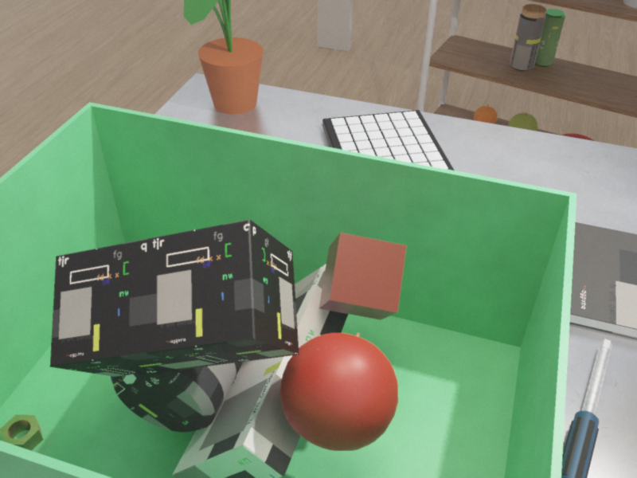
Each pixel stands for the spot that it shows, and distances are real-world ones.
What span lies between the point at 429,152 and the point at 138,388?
466 mm

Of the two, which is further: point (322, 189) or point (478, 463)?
point (322, 189)

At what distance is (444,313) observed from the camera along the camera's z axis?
58.2 centimetres

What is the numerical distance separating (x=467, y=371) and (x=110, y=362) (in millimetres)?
313

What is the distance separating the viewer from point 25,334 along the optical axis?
1.769 feet

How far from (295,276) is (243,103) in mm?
342

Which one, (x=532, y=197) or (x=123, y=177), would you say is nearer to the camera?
(x=532, y=197)

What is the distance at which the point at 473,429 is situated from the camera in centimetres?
51.7

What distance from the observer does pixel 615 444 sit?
20.14 inches

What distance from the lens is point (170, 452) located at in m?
0.50

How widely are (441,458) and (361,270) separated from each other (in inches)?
6.38

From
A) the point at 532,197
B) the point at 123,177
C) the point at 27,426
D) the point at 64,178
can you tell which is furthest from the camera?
the point at 123,177

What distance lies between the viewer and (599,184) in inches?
30.18

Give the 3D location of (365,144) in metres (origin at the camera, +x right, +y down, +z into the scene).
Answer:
(0.056, -0.114, 0.795)

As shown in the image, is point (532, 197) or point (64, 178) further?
point (64, 178)

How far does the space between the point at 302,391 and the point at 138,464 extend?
7.02 inches

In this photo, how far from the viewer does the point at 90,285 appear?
0.37 m

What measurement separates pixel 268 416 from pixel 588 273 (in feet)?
1.21

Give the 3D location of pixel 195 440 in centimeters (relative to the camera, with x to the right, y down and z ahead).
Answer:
(-8.8, 14.5, 47.4)

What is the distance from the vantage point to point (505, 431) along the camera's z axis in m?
0.52

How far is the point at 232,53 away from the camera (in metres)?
0.85

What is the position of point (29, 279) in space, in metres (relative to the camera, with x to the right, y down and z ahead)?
(-0.232, 0.032, 0.529)

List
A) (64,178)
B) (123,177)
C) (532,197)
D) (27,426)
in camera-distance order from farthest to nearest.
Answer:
1. (123,177)
2. (64,178)
3. (27,426)
4. (532,197)
